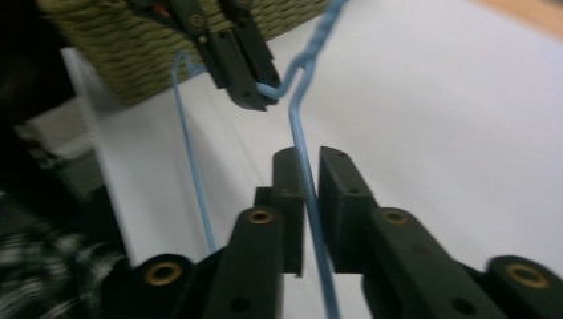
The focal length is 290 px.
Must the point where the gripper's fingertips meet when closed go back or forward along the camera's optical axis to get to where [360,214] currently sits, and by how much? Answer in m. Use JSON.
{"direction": "back", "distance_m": 0.036}

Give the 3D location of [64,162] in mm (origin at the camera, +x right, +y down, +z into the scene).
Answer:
(-834, 14, 1103)

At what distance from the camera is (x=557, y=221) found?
0.23m

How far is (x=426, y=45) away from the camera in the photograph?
357 mm

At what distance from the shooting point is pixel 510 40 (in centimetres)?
34.8

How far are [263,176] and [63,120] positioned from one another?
1.28 metres

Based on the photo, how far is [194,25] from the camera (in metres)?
0.14

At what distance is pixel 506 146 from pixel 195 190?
301 mm

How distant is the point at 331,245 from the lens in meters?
0.08

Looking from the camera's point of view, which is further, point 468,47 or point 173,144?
point 468,47

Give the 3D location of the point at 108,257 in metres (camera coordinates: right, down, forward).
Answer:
(-0.160, 0.091, 0.265)

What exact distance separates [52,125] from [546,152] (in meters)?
1.51

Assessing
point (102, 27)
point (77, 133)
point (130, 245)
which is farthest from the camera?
point (77, 133)

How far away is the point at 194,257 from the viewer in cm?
24.8

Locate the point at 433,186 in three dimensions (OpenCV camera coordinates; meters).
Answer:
(0.137, 0.025, 0.259)

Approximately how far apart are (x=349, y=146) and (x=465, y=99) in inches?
5.49

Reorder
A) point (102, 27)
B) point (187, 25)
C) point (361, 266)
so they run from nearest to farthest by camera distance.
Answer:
point (361, 266) < point (187, 25) < point (102, 27)

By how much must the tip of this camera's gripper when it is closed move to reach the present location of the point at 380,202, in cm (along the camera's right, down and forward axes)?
(7.9, 3.2, 14.3)

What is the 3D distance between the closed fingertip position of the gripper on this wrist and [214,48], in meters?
0.07

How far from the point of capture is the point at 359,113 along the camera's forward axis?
1.022ft

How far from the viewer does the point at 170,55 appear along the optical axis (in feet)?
1.10

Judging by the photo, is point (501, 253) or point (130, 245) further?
point (130, 245)

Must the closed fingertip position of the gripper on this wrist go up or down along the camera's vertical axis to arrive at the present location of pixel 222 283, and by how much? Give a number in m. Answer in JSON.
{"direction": "down", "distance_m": 0.016}

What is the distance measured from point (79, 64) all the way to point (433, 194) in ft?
1.54

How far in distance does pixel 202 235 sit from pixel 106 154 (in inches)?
6.02

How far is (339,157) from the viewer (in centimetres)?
9.7
